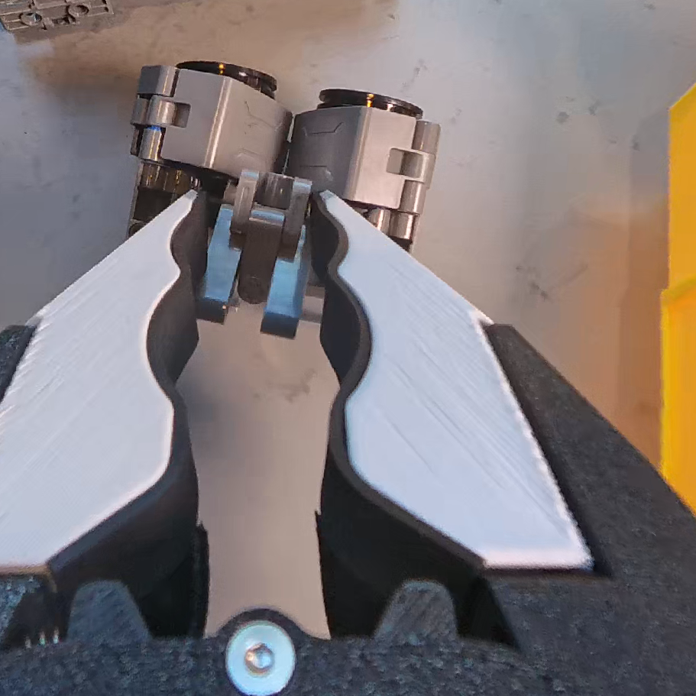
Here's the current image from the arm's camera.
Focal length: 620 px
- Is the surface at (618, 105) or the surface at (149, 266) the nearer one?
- the surface at (149, 266)
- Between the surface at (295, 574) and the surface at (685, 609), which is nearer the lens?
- the surface at (685, 609)
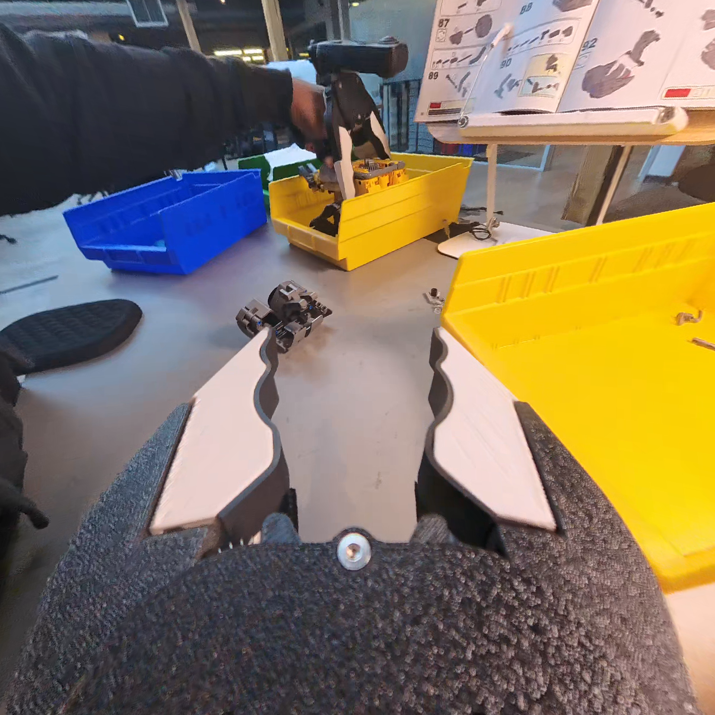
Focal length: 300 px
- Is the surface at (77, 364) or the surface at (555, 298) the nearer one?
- the surface at (555, 298)
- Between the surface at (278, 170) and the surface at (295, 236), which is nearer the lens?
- the surface at (295, 236)
